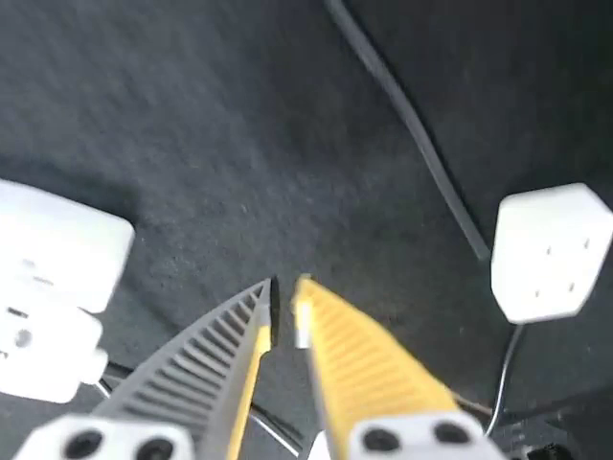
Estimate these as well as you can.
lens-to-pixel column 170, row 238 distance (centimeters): 16
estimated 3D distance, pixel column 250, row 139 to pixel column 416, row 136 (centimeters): 5
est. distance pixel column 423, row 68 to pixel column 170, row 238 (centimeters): 10
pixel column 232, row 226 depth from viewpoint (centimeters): 16
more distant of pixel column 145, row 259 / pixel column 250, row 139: pixel column 145, row 259
